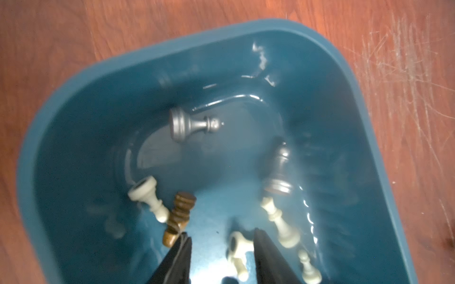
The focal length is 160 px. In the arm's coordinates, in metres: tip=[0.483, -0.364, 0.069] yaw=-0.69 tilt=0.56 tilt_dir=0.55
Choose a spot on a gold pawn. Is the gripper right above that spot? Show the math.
Gold pawn: at (185, 199)
Going straight down, the gripper lands at: (215, 208)
Gap right in the picture ≈ -0.025 m
Gap up in the picture ≈ 0.010 m
Picture right, in the arm's axes = (cos(yaw), sin(yaw)) = (cos(-0.69), sin(-0.69)) = (0.771, -0.637)
Picture up, in the arm's axes = (-sin(yaw), cos(yaw)) = (0.637, 0.771)
Move = gap right · picture right + gap up · picture up = -0.025 · (0.771, -0.637) + 0.010 · (0.637, 0.771) = (-0.013, 0.024) m
Goal = tip + move = (0.483, -0.364) + (-0.013, 0.024) = (0.470, -0.340) m
Length of the move = √((-0.013)² + 0.024²) = 0.027 m
Lined up (within 0.02 m)? 0.027 ≥ 0.02, so no
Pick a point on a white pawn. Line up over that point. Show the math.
White pawn: at (288, 233)
Going straight down, the gripper lands at: (215, 208)
Gap right in the picture ≈ 0.066 m
Gap up in the picture ≈ -0.023 m
Picture right, in the arm's axes = (cos(yaw), sin(yaw)) = (cos(-0.69), sin(-0.69)) = (0.771, -0.637)
Picture up, in the arm's axes = (-sin(yaw), cos(yaw)) = (0.637, 0.771)
Move = gap right · picture right + gap up · picture up = 0.066 · (0.771, -0.637) + (-0.023) · (0.637, 0.771) = (0.036, -0.060) m
Goal = tip + move = (0.483, -0.364) + (0.036, -0.060) = (0.519, -0.424) m
Length of the move = √(0.036² + (-0.060)²) = 0.070 m
Lined up before the move (within 0.02 m)? 0.070 ≥ 0.02, so no
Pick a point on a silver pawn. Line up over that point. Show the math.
Silver pawn: at (184, 125)
Going straight down, the gripper lands at: (215, 208)
Gap right in the picture ≈ -0.026 m
Gap up in the picture ≈ 0.065 m
Picture right, in the arm's axes = (cos(yaw), sin(yaw)) = (cos(-0.69), sin(-0.69)) = (0.771, -0.637)
Picture up, in the arm's axes = (-sin(yaw), cos(yaw)) = (0.637, 0.771)
Move = gap right · picture right + gap up · picture up = -0.026 · (0.771, -0.637) + 0.065 · (0.637, 0.771) = (0.021, 0.067) m
Goal = tip + move = (0.483, -0.364) + (0.021, 0.067) = (0.504, -0.297) m
Length of the move = √(0.021² + 0.067²) = 0.070 m
Lined up before the move (within 0.02 m)? 0.070 ≥ 0.02, so no
